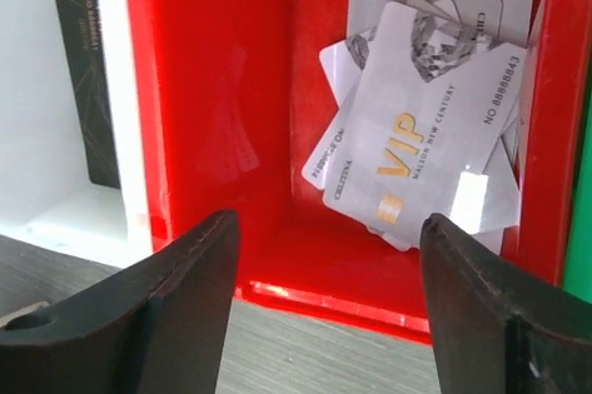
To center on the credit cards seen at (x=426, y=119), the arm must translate right.
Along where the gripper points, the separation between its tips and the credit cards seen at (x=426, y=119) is 56 mm.
